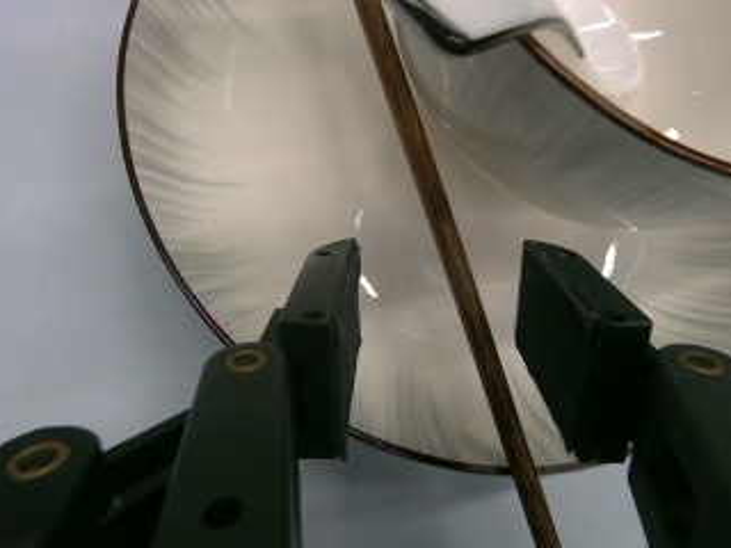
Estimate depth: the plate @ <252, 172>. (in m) Estimated at 0.135 m.
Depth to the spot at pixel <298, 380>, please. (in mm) 75 mm, roughly.
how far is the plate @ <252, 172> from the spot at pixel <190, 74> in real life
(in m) My estimate is 0.029 m.
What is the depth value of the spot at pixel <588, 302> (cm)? It's about 7.6 cm away.
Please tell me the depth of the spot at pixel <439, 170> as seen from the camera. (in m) Roughly 0.148 m.
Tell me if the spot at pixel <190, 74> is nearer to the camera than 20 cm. yes
